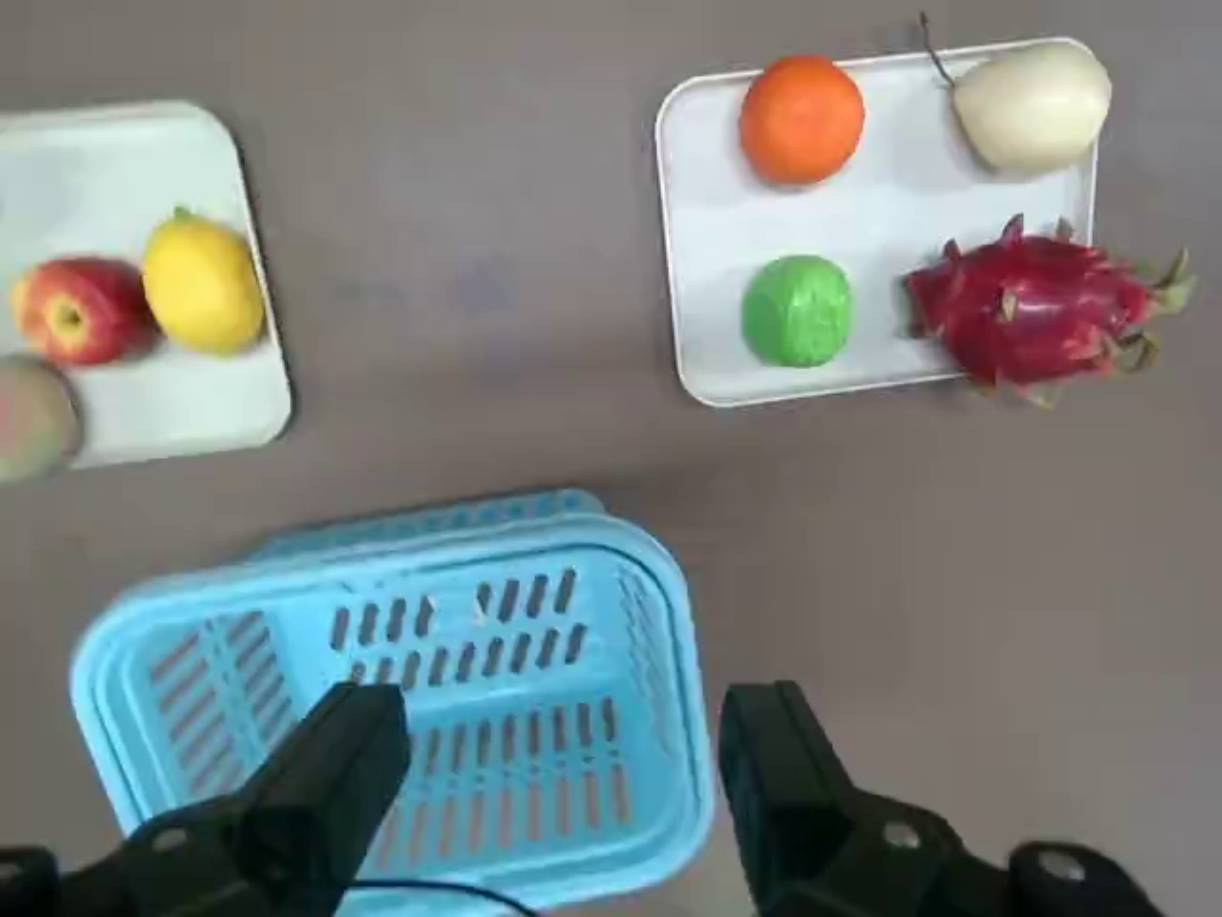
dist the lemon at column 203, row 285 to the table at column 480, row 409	0.187 metres
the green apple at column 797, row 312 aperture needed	0.076 metres
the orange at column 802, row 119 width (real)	0.074 metres
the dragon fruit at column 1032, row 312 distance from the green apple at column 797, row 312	0.144 metres
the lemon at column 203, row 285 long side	0.090 metres
